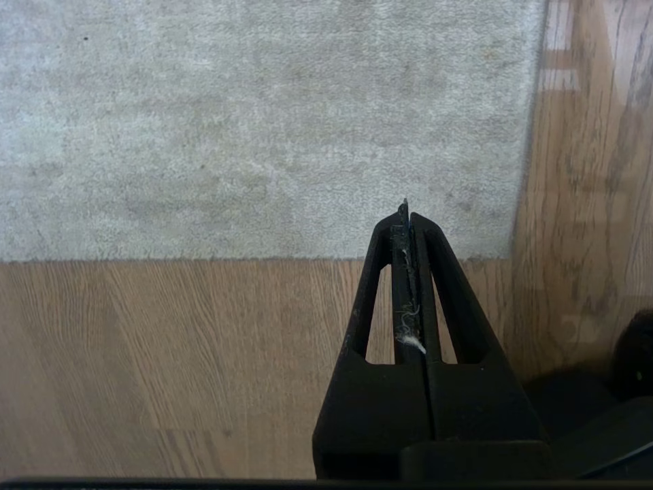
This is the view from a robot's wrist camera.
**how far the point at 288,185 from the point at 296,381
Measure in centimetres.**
27.9 centimetres.

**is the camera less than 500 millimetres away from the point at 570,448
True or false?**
True.

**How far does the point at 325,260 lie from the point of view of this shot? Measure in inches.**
20.6 inches.

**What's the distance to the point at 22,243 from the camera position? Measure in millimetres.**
566 millimetres.

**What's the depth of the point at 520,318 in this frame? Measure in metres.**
0.529 metres.

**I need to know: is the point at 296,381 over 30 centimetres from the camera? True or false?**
True.

